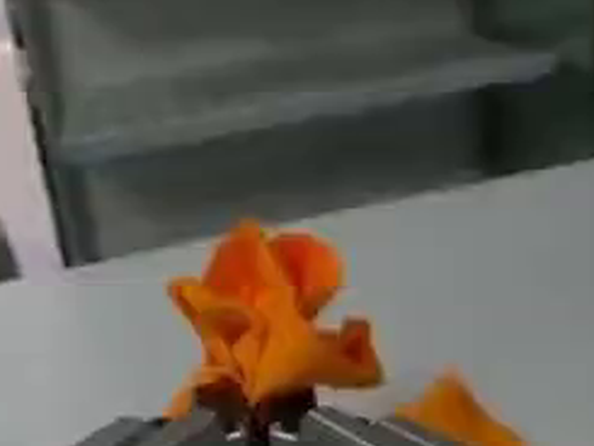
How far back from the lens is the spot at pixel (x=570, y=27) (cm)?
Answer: about 147.9 centimeters
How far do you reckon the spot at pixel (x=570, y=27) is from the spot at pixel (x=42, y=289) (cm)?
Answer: about 116.6 centimeters
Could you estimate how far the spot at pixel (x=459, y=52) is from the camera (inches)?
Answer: about 62.6 inches
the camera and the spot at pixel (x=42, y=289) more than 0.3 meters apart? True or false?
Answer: true
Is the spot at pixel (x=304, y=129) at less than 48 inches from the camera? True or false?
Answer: false
